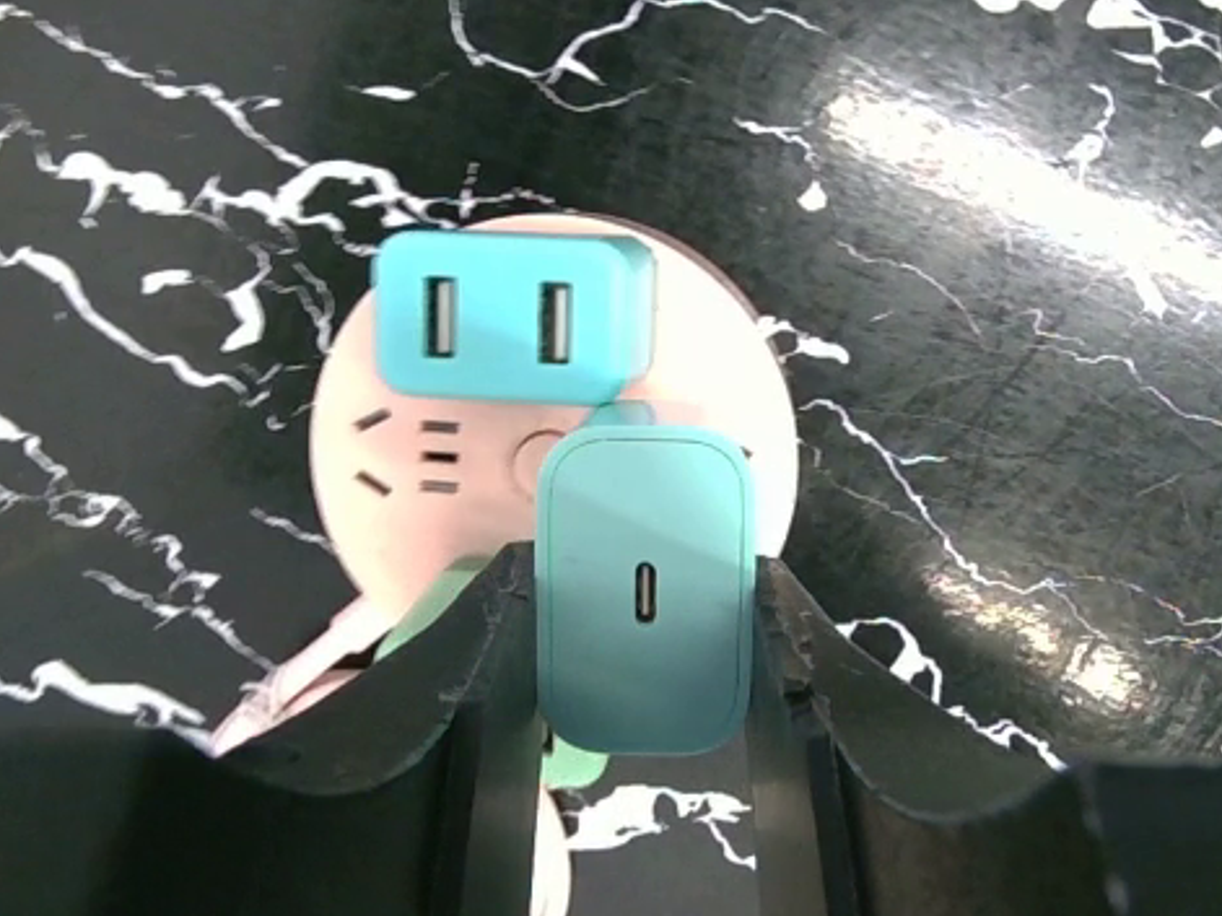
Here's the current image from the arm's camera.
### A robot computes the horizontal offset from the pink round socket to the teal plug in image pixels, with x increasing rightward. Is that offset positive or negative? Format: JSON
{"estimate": "positive"}

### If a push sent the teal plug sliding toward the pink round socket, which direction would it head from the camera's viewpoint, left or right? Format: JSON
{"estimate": "left"}

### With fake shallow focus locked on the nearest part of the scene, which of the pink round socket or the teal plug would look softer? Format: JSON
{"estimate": "the pink round socket"}

